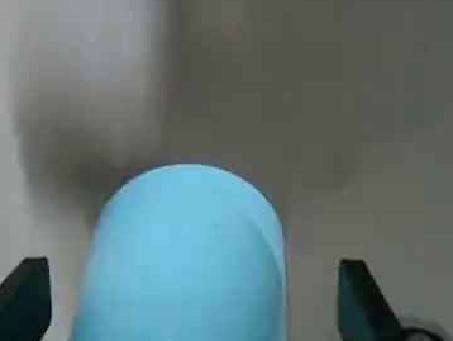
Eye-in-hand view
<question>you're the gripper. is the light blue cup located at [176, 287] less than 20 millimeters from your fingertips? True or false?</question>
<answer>false</answer>
